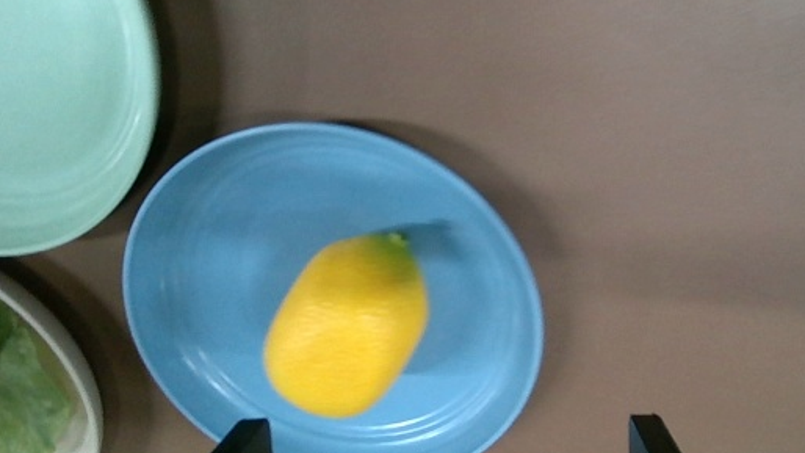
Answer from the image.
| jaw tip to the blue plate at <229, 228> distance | 169 mm |
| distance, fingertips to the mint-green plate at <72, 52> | 228 mm |
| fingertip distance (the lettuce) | 289 mm |
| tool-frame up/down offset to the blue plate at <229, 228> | 34 mm up |
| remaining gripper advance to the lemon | 77 mm |
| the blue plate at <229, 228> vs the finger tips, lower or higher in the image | higher |
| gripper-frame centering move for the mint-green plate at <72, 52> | 167 mm left and 112 mm up |
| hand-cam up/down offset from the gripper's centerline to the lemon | 2 mm up |
